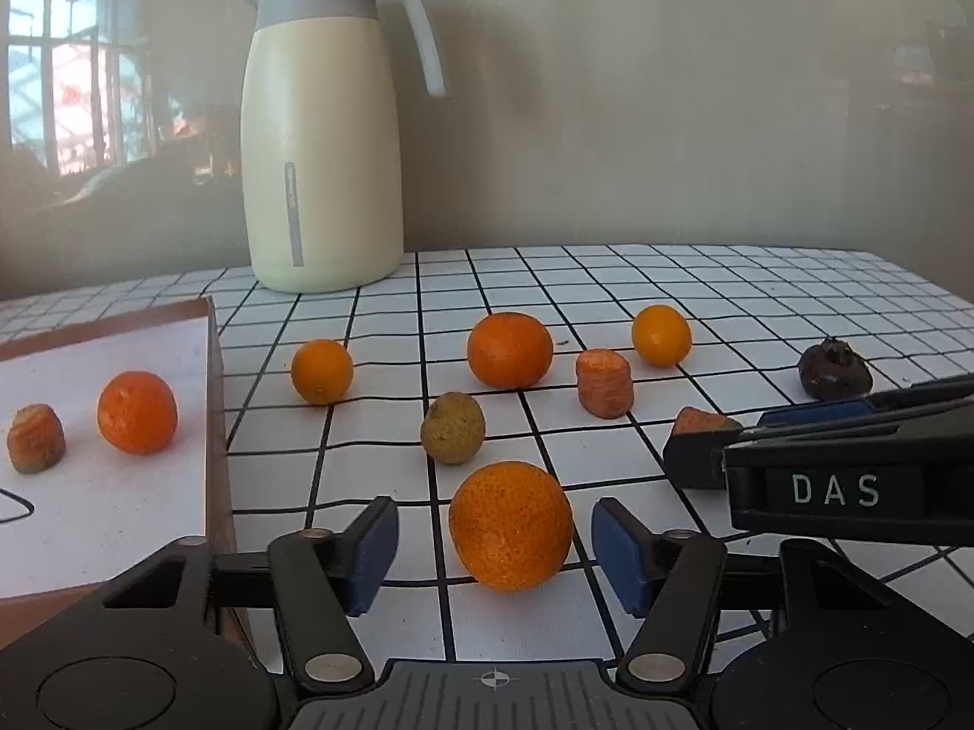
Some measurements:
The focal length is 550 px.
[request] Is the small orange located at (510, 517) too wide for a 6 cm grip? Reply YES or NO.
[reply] NO.
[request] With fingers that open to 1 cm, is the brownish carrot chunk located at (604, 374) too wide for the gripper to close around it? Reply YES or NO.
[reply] YES.
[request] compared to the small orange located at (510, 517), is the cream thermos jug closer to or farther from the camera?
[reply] farther
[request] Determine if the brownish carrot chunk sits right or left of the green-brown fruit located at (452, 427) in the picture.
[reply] right
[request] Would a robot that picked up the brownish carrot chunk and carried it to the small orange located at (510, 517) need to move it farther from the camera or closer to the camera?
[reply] closer
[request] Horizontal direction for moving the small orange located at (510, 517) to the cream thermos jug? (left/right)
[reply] left
